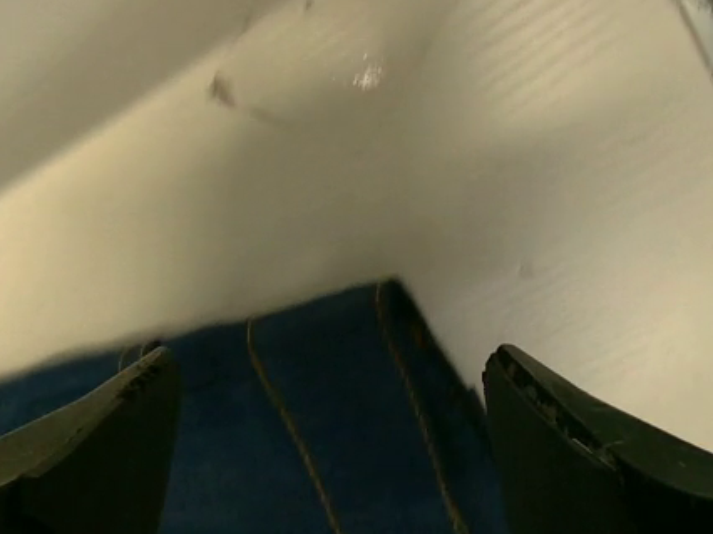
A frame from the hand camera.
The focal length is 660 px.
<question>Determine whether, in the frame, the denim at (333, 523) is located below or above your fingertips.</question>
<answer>below</answer>
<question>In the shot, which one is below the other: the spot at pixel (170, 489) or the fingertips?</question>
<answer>the spot at pixel (170, 489)</answer>
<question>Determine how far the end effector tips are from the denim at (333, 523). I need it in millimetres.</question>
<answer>89</answer>
